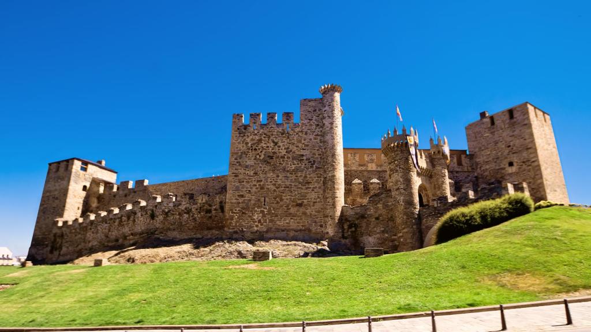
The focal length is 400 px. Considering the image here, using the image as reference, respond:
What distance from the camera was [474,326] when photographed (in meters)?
10.2

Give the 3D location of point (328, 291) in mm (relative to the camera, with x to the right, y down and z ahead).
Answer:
(1260, 4766, 15047)

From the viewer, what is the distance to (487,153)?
37.8 m

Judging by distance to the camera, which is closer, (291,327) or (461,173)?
(291,327)

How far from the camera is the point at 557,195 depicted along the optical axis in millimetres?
33188

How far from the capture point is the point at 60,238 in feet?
125

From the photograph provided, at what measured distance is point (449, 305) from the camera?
12.2 metres

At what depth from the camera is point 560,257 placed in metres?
14.6

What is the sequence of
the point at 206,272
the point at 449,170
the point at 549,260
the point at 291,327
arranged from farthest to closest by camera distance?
the point at 449,170 > the point at 206,272 > the point at 549,260 > the point at 291,327

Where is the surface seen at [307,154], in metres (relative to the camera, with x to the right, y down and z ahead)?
(0.93, -0.85, 29.77)

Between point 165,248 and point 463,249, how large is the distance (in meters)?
19.7

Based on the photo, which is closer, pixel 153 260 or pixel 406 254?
pixel 406 254

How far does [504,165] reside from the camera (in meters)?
35.8

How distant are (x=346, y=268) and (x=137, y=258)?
15.9 m

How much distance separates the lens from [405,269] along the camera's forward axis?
1666cm

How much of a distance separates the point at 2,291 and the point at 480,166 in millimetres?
38002

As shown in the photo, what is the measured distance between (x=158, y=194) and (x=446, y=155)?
2912cm

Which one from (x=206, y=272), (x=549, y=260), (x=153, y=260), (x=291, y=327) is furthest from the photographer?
(x=153, y=260)

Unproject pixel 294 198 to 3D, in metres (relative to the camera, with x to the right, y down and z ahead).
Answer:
(-0.06, 2.37, 28.78)

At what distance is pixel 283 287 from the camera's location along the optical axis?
15.9m

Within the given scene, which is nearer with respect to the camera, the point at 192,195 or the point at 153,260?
the point at 153,260

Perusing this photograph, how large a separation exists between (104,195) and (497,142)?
1644 inches

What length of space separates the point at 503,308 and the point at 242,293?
30.6 ft
